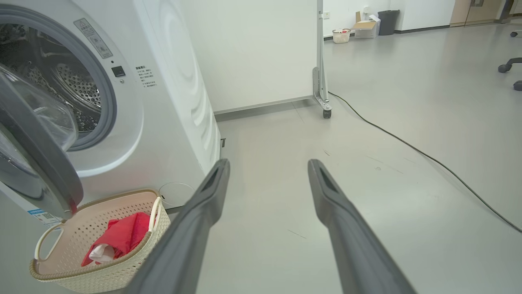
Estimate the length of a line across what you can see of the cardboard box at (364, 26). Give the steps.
Real span ≈ 34.6 cm
Opposite edges: (354, 24), (378, 29)
Apparent span = sqrt((378 - 354)^2 + (29 - 24)^2) = 25 px
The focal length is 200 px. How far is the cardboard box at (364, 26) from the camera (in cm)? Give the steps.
Distance = focal length * real span / apparent span = 200 * 34.6 / 25 = 276.8 cm
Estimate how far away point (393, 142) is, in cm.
78.4
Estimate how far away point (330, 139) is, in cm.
87.5
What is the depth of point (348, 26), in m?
3.045
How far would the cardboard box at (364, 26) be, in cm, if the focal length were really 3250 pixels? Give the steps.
Distance = focal length * real span / apparent span = 3250 * 34.6 / 25 = 4498.0 cm
